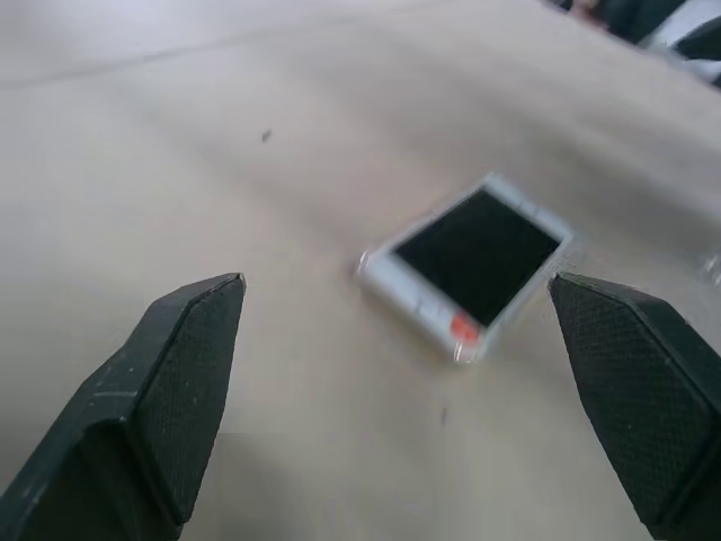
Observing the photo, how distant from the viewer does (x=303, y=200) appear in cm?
19.9

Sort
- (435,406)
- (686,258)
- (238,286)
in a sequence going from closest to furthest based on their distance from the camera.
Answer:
(238,286) < (435,406) < (686,258)

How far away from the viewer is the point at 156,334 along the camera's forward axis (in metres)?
0.07

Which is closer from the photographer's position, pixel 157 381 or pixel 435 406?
pixel 157 381

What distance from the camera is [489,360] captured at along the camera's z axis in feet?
0.55

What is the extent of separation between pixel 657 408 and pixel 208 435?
7.3cm

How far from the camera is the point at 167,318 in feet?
0.23

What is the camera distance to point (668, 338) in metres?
0.07

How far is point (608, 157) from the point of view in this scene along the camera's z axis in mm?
313

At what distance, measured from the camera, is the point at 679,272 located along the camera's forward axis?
0.24 metres

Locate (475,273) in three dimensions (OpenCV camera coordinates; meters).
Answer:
(0.050, 0.000, 0.191)

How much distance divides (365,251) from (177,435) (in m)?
0.13

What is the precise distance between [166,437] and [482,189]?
209 mm

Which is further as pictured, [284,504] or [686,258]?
[686,258]

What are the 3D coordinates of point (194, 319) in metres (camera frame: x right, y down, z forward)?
(-0.027, 0.008, 0.073)

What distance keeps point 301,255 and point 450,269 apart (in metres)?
0.06

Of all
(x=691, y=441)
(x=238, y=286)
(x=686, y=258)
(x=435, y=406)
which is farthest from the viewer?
(x=686, y=258)

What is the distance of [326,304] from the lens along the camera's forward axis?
0.16 m

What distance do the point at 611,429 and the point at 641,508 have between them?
0.50 inches

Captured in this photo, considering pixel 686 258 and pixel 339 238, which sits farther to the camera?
pixel 686 258

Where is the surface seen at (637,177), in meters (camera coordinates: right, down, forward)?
(0.190, -0.065, 0.302)

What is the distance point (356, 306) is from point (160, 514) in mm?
109

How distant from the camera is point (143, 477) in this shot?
0.198 ft
